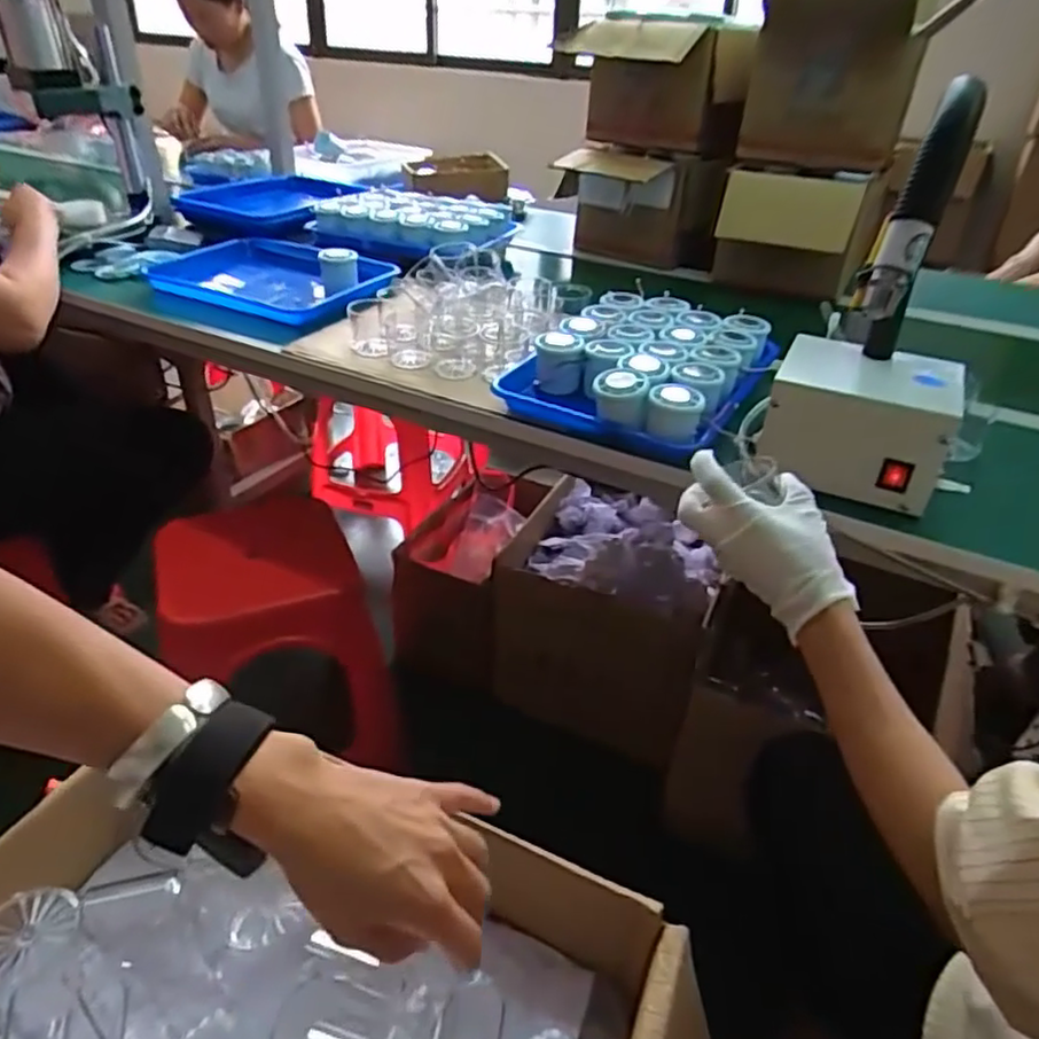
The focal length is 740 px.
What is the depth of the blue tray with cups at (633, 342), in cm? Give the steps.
Edge pixels: (493, 391), (778, 350)
Real size ≈ 34.1 cm
Size in pixels = sqrt((778 - 493)^2 + (391 - 350)^2) = 288 px
Depth = focal length * real size / size in pixels = 740 * 34.1 / 288 = 87.6 cm
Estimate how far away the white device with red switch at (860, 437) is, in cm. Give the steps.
Edge pixels: (771, 386), (958, 431)
Real size ≈ 19.0 cm
Size in pixels = sqrt((958 - 771)^2 + (431 - 386)^2) = 192 px
Depth = focal length * real size / size in pixels = 740 * 19.0 / 192 = 73.2 cm
